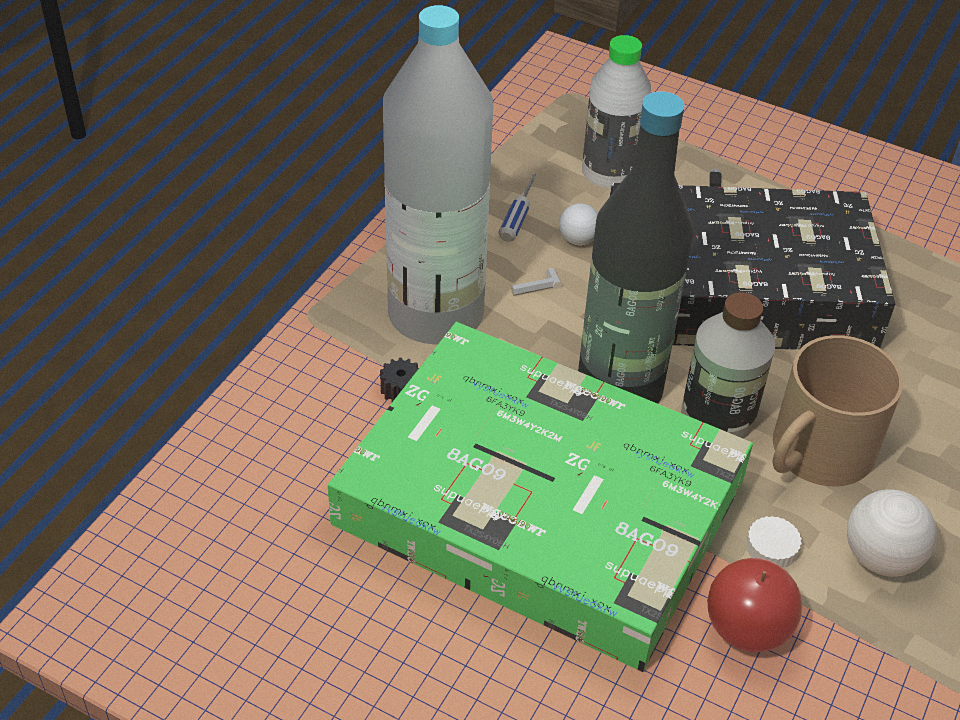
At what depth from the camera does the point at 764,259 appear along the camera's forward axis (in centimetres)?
124.1

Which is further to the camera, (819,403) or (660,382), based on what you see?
(660,382)

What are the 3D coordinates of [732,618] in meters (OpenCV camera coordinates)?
(0.182, 0.186, 1.003)

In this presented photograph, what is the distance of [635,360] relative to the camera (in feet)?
3.737

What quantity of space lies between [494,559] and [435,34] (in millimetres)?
393

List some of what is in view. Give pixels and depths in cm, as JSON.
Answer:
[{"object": "cap", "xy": [774, 540], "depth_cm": 109.2}]

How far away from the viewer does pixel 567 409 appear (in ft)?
3.697

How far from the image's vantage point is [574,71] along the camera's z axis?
1.536 m

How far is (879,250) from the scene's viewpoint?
1254mm

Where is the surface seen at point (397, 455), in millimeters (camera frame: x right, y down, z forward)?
(-65, 75, 1089)

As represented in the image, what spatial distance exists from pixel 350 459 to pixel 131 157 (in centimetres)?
168.8

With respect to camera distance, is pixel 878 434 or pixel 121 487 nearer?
pixel 878 434

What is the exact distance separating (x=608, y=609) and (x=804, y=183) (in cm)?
59.9

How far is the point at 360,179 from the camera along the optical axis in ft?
8.494

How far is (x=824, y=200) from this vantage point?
1300mm

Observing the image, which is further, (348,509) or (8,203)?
(8,203)

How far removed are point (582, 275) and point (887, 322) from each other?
0.918 ft

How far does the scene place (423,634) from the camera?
1040 mm
